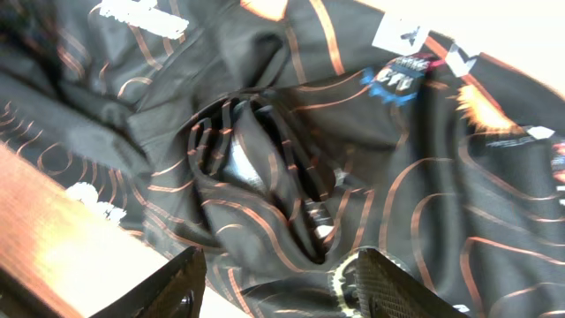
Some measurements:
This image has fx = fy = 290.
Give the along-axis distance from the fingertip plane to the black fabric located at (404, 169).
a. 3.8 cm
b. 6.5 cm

b.

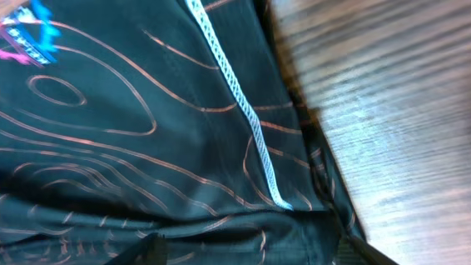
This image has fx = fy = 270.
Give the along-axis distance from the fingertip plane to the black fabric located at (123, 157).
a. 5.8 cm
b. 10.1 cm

a.

